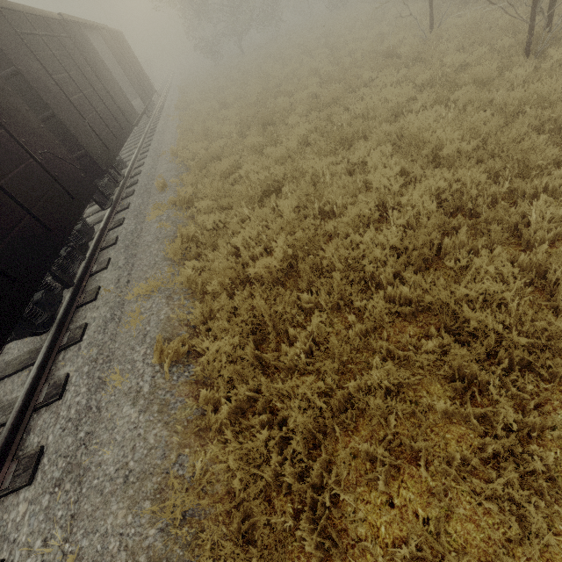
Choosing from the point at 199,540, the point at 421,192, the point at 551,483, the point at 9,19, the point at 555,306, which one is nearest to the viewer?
the point at 551,483

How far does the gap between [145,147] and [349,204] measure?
1278 cm

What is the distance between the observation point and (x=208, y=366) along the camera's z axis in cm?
409

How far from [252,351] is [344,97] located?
9.16m

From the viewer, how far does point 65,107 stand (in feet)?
23.0

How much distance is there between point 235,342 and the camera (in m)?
3.89

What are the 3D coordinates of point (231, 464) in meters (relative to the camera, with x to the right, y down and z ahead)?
(-0.45, 1.67, 2.55)

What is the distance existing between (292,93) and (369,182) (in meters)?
9.00

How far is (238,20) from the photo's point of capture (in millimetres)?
24141

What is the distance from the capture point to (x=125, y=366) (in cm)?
417

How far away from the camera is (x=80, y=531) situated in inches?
110

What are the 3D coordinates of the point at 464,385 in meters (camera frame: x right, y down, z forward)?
(1.81, 1.04, 2.79)

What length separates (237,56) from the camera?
1122 inches

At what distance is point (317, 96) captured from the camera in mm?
10859

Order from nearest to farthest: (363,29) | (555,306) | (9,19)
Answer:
(555,306) < (9,19) < (363,29)

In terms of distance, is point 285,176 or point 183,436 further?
point 285,176

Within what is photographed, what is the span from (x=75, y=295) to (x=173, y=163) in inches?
278

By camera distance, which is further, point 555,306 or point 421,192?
point 421,192

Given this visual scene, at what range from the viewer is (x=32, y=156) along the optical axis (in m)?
5.04

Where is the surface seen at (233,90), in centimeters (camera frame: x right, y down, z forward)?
(-308, -1224, 1809)

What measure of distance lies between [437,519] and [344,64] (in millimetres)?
14234

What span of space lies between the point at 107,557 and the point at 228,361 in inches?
83.0

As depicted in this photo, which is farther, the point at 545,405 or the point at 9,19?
the point at 9,19
